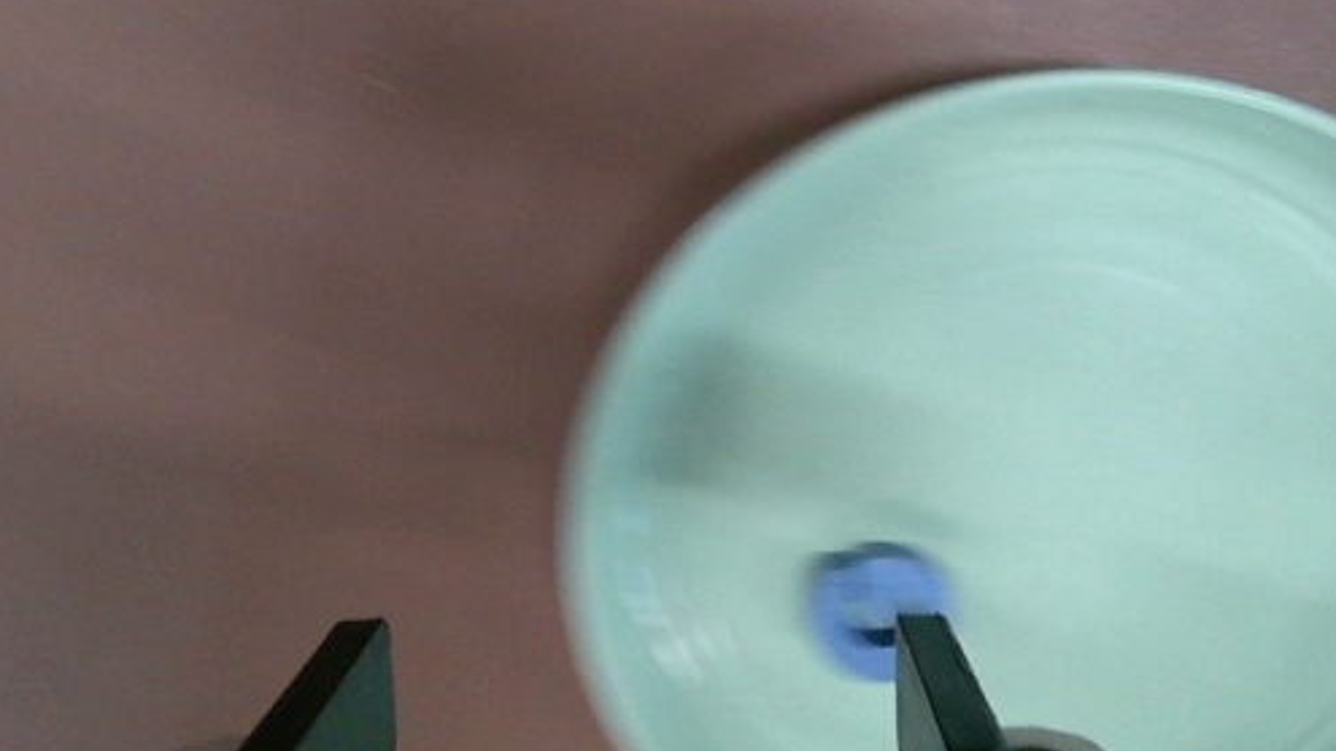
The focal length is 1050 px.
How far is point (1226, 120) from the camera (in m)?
0.190
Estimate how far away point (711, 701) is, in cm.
23.4
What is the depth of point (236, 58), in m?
0.221
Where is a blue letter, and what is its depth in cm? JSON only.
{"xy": [873, 606], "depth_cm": 22.6}
